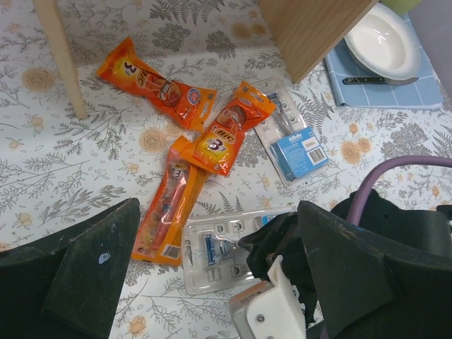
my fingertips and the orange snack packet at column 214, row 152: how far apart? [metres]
0.257

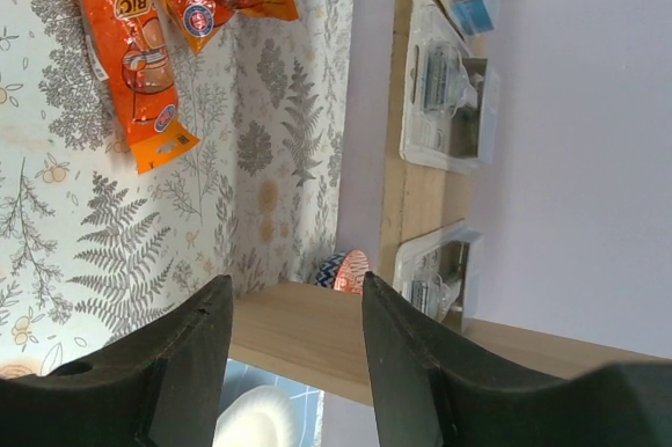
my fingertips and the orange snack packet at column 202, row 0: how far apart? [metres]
0.308

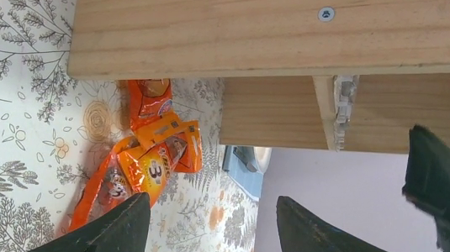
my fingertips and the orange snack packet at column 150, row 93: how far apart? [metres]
0.235

